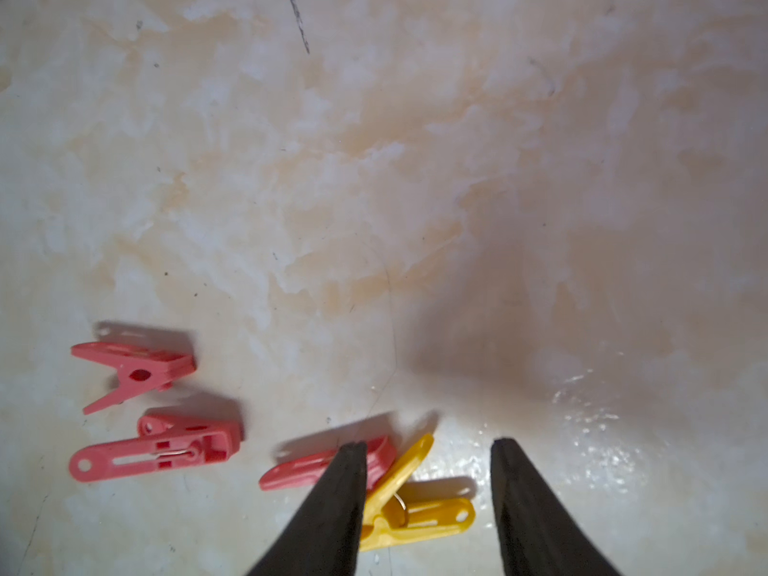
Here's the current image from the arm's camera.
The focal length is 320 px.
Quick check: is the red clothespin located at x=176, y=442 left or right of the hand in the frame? left
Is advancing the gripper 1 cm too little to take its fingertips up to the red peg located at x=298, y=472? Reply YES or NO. YES.
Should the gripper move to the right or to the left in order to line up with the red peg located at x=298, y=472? left
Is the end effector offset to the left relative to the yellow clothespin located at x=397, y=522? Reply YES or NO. NO.
